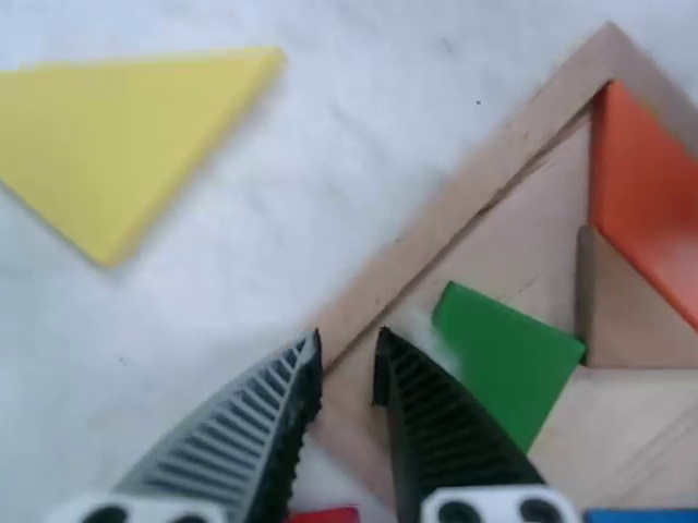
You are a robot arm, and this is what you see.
Q: Estimate the distance between the camera and the yellow triangle at (x=119, y=131). Answer in m.
A: 0.119
Q: Which one is farther, camera-wise: point (x=425, y=439) or point (x=316, y=423)?
A: point (x=316, y=423)
Q: From where this photo was taken, how far away is point (x=441, y=187), in m?
A: 0.121
Q: Work out how far point (x=353, y=430) is from the camera's viewpoint. Answer in m.
A: 0.128
Q: Estimate, in the real 3D scene, the distance from point (x=192, y=388) to point (x=441, y=187). Answer in m.
A: 0.082
Q: Check whether the distance from the camera to point (x=192, y=388) is below 0.07 meters.
A: No
